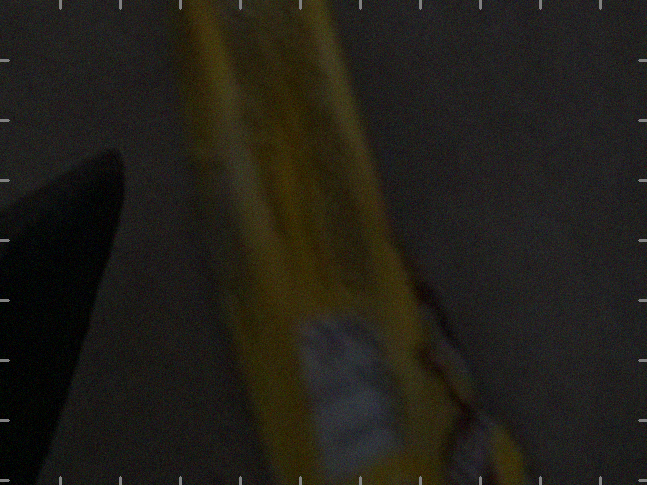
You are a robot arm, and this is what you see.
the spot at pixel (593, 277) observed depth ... 28.9 centimeters
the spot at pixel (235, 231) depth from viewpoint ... 19.8 centimeters
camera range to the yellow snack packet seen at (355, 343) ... 20.7 centimeters
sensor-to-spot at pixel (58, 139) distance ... 19.8 centimeters
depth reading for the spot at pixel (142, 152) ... 20.8 centimeters
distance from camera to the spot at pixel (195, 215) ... 21.3 centimeters
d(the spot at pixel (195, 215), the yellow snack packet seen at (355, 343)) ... 4.8 centimeters
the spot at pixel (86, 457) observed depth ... 19.2 centimeters
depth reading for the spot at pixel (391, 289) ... 19.2 centimeters
